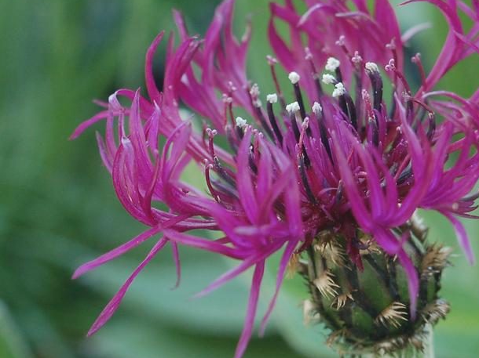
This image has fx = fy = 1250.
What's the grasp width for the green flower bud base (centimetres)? 1.4 centimeters
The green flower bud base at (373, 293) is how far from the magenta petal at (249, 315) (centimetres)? 1.6 centimeters
